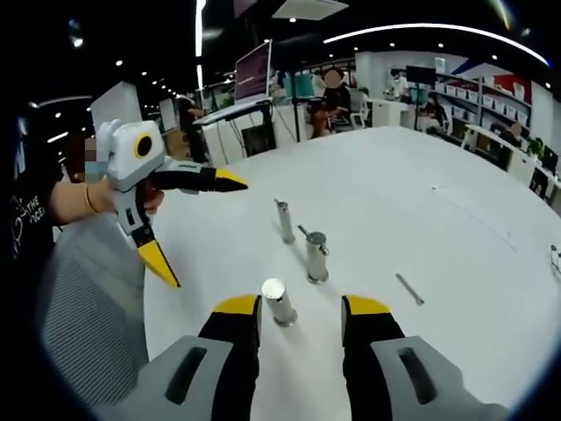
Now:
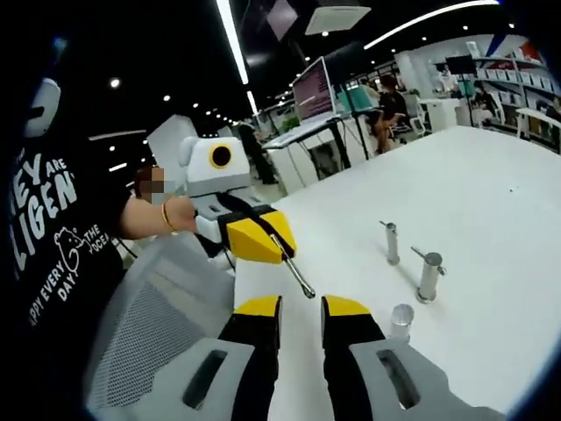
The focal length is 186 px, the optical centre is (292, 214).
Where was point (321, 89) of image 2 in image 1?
[261, 71]
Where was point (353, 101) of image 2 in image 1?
[296, 88]
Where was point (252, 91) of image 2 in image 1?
[202, 65]
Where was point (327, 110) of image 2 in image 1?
[261, 92]
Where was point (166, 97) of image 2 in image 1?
[119, 62]
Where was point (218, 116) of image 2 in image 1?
[163, 87]
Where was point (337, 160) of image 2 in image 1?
[266, 143]
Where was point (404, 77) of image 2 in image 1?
[358, 75]
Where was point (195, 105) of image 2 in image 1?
[144, 73]
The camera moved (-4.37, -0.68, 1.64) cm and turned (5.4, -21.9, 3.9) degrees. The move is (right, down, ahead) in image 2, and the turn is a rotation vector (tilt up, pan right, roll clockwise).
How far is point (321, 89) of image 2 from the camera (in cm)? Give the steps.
In image 1: (261, 71)
Lens distortion: too large to triangulate
Depth by eye ~ 58.0 cm
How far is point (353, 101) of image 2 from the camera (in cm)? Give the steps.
In image 1: (296, 88)
Lens distortion: too large to triangulate
Depth by eye ~ 151.0 cm
